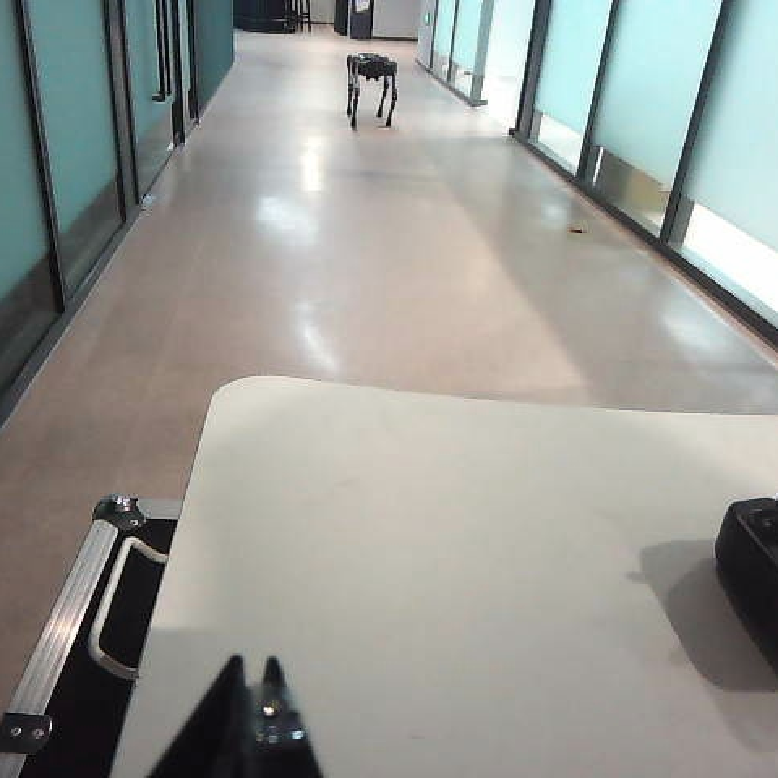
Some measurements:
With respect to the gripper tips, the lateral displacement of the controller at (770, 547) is 247 mm to the right.
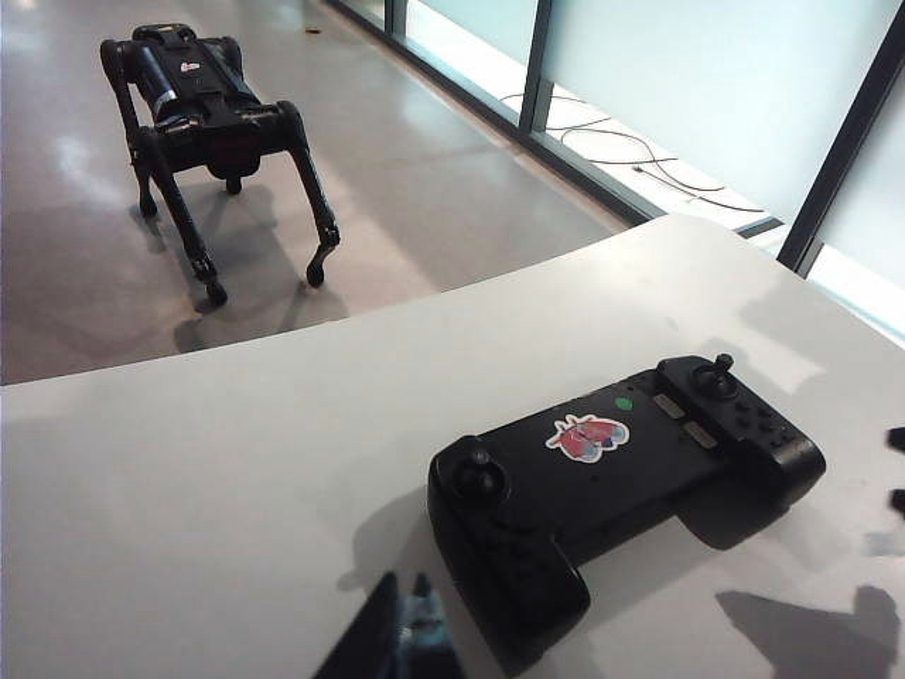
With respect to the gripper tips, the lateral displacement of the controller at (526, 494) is 39 mm to the right.
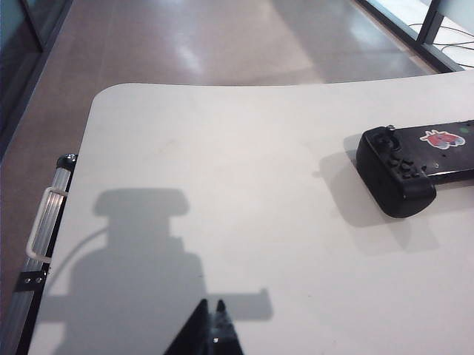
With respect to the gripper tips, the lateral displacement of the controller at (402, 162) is 170 mm to the right.
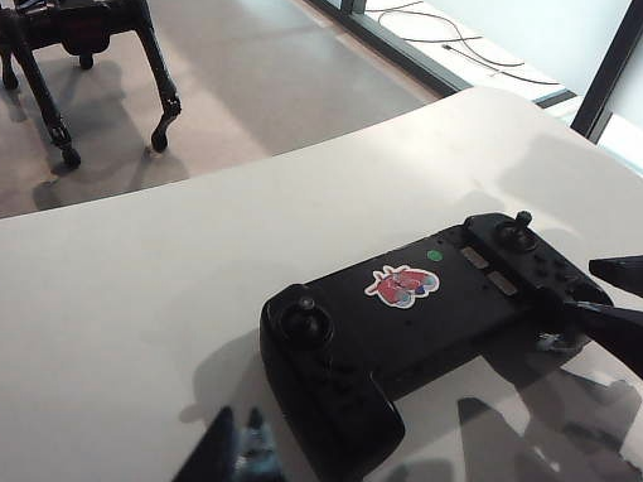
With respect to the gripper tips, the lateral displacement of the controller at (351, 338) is 41 mm to the right.
